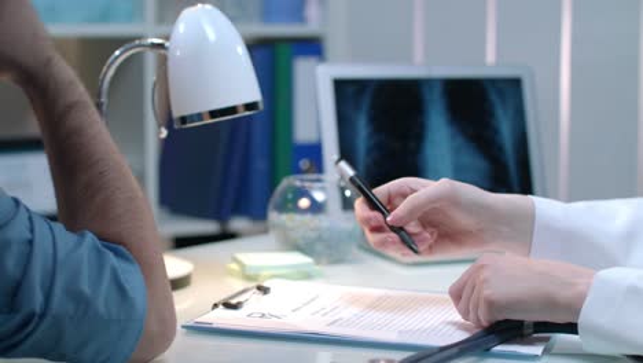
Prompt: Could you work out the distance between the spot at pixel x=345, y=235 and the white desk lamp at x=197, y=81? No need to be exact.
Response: 1ft

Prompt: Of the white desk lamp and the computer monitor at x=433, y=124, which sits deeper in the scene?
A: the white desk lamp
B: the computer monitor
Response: B

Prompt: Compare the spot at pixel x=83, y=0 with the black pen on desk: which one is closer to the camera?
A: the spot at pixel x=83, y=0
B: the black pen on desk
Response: B

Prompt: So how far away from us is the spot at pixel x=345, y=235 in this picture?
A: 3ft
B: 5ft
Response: B

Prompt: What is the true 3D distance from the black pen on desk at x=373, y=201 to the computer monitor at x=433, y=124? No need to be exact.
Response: 1ft

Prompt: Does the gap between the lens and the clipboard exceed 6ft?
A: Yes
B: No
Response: B

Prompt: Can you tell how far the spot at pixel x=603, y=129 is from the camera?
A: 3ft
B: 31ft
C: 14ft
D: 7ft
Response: D

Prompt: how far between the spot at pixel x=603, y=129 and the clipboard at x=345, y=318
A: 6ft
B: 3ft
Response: B

